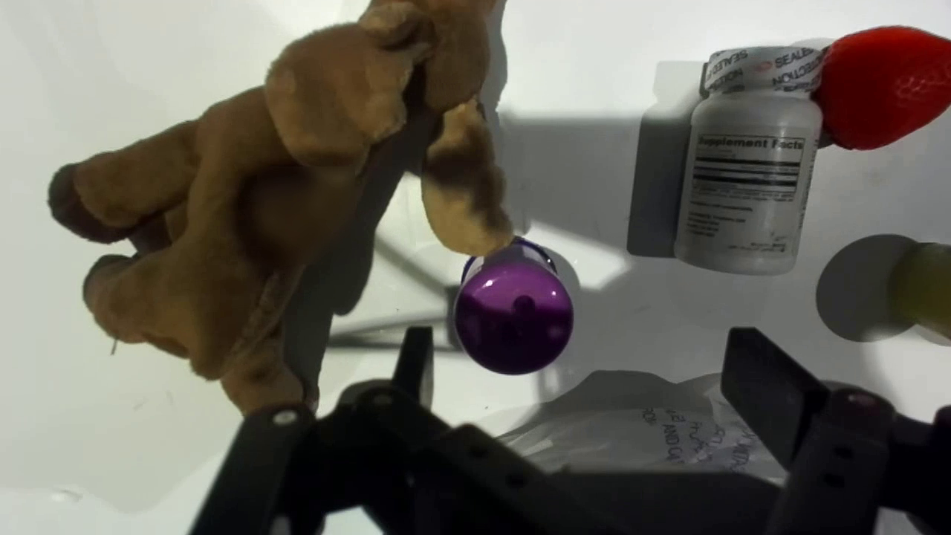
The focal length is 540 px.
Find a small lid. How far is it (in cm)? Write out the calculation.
Position in the image: (761, 67)
Opposite edges: (764, 47), (764, 88)
Size in pixels = 88 − 47 = 41 px
Actual size ≈ 1.5 cm
Depth = focal length × actual size ÷ size in pixels = 540 × 1.5 ÷ 41 = 19.8 cm
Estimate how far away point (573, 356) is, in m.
0.267
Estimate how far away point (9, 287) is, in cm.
26.6
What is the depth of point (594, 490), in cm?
8.9
